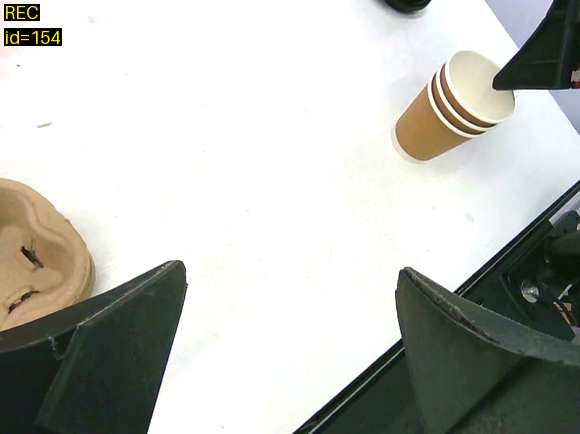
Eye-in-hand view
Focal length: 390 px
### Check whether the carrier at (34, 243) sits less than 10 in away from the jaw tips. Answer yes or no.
yes

